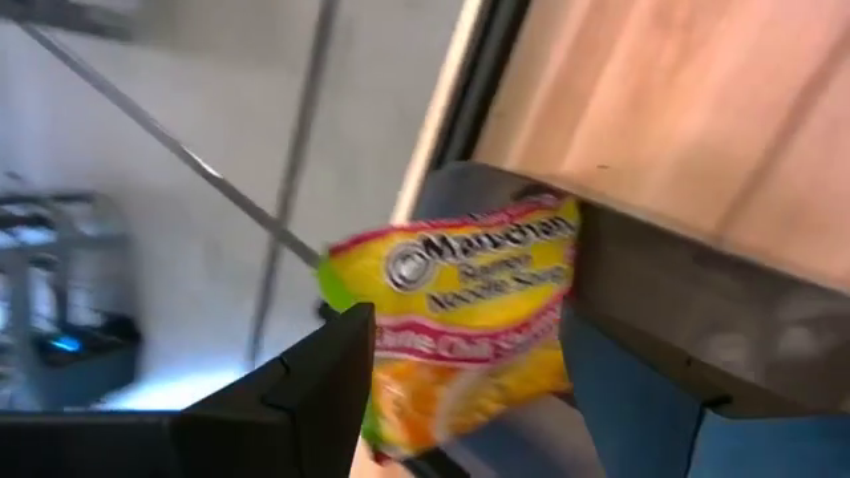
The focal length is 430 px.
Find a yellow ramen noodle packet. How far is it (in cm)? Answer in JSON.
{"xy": [457, 299], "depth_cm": 18.8}
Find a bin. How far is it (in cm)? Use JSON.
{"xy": [691, 287], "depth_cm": 21.1}
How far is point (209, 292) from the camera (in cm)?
216.8
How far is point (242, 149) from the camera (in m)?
1.81
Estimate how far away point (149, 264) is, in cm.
250.6
